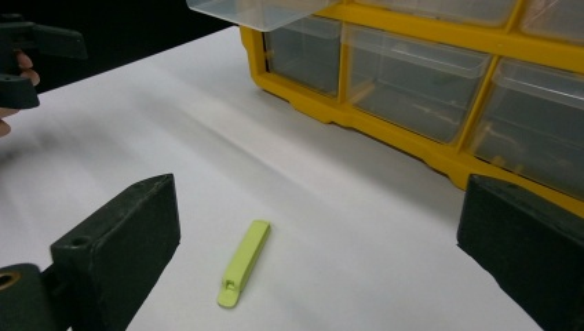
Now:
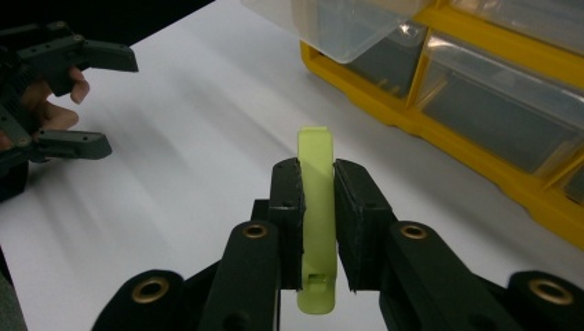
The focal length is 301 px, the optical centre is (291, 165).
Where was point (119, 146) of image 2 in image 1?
[65, 147]
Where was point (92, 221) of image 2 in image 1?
[17, 209]
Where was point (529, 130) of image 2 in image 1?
[435, 99]
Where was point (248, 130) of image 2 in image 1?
[197, 131]
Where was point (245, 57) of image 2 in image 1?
[203, 81]
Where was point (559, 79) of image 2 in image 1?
[441, 41]
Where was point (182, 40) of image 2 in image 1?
[146, 71]
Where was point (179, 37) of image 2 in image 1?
[144, 69]
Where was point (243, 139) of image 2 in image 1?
[191, 138]
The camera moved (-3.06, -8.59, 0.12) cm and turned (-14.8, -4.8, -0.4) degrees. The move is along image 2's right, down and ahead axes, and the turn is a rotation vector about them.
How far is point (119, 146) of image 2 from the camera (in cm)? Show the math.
Same point in image 1: (65, 147)
Lens distortion: small
Without the rotation = (65, 147) rotated by (14.8, 4.8, 0.4) degrees = (93, 68)
Parallax in y = 68 - 146 = -78 px
Pixels from centre = 68 - 165 = -97 px
Depth = (focal length × move down - pixels from centre × move ahead) / parallax = (301 × (-8.59) - (-97) × 0.12) / (-78) = (-2585.59 - (-11.64)) / (-78) = -2573.95 / (-78) = 33.0 cm
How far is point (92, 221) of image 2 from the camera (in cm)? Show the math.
Same point in image 1: (17, 209)
Lens distortion: small
Without the rotation = (17, 209) rotated by (14.8, 4.8, 0.4) degrees = (61, 129)
Parallax in y = 129 - 221 = -92 px
Pixels from centre = 129 - 165 = -36 px
Depth = (focal length × move down - pixels from centre × move ahead) / parallax = (301 × (-8.59) - (-36) × 0.12) / (-92) = (-2585.59 - (-4.32)) / (-92) = -2581.27 / (-92) = 28.1 cm
